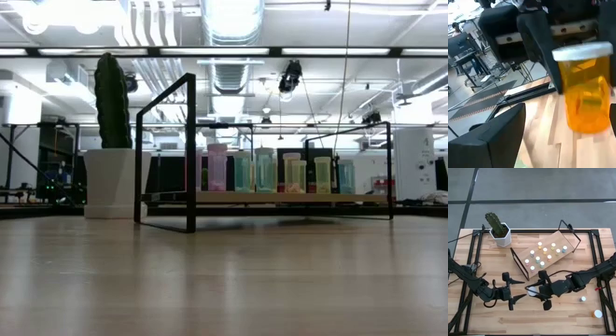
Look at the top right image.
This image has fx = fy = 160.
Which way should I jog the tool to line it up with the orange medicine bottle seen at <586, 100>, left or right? right
